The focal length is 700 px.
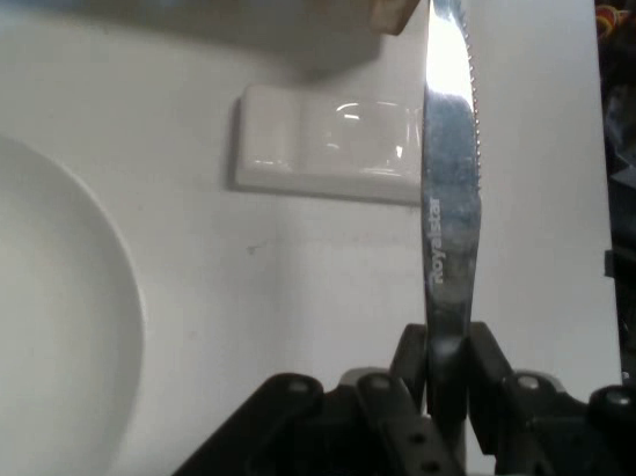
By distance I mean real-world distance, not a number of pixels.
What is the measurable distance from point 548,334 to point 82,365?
0.661 ft

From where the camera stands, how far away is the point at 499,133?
33.9cm

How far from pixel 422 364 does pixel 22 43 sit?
240mm

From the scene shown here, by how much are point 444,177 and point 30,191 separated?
6.98 inches

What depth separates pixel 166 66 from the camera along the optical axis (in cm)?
31.9

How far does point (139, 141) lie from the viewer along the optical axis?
308mm

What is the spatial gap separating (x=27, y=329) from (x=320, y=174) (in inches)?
5.24

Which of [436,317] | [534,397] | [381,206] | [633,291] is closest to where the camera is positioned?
[534,397]

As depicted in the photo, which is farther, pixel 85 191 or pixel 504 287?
pixel 504 287

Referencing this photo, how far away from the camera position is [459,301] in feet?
0.57

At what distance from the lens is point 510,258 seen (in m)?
0.33

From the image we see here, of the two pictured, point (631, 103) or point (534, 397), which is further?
point (631, 103)

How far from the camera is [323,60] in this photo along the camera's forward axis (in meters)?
0.33

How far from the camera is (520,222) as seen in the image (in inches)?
13.01

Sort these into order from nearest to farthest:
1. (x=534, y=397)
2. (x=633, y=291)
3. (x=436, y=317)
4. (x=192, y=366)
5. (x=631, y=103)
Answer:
(x=534, y=397) < (x=436, y=317) < (x=192, y=366) < (x=631, y=103) < (x=633, y=291)

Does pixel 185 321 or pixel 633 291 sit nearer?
pixel 185 321

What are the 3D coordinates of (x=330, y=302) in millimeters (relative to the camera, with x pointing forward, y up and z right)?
(306, -29, 6)

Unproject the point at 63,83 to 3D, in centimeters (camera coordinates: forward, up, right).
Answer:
(30.8, 6.7, -11.1)

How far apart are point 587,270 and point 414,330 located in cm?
17.9

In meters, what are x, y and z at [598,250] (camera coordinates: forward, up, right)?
(0.334, -0.006, 0.132)

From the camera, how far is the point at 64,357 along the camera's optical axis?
0.896 feet

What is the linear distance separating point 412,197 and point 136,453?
0.16 metres

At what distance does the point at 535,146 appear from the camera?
34.1 centimetres
